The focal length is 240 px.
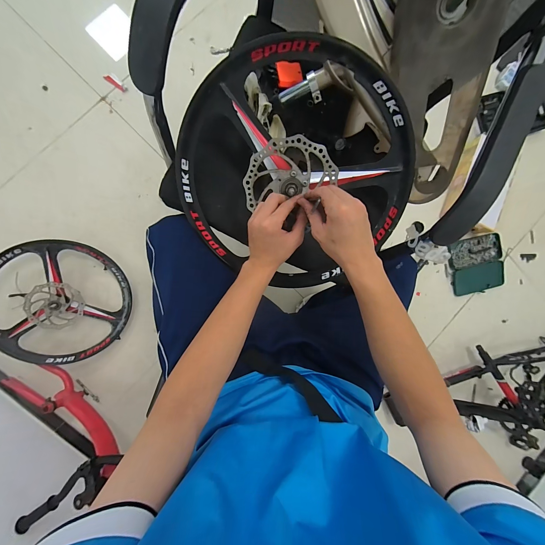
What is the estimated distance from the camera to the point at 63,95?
851 millimetres

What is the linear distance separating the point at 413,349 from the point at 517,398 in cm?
108.7

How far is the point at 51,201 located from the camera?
0.865 metres

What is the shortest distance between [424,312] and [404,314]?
89.1cm

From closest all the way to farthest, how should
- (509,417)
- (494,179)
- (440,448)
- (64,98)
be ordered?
(440,448) → (494,179) → (64,98) → (509,417)

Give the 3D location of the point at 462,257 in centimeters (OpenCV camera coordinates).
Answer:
(84.0, -6.7, 107.5)

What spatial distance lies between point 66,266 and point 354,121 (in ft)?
3.305

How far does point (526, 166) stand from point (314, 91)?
3.850ft

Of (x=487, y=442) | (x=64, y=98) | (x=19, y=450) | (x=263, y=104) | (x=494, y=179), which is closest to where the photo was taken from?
(x=494, y=179)

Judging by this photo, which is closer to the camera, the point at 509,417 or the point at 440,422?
the point at 440,422

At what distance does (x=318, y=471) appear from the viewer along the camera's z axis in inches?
11.06

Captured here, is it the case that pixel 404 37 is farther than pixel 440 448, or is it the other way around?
pixel 404 37

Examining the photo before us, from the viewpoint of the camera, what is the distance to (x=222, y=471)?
0.257m

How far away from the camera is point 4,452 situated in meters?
0.629

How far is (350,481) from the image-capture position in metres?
0.270

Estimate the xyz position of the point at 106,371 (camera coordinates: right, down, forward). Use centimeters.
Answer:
(-60.9, 36.4, 89.3)

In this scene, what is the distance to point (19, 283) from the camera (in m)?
0.855

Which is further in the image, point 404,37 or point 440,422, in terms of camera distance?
point 404,37

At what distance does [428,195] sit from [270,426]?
0.495m

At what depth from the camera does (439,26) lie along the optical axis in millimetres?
351

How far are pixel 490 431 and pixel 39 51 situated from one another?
241.6 centimetres

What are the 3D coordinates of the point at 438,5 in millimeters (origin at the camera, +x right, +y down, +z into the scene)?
(233, -374, 342)

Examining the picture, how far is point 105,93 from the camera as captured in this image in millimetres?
875
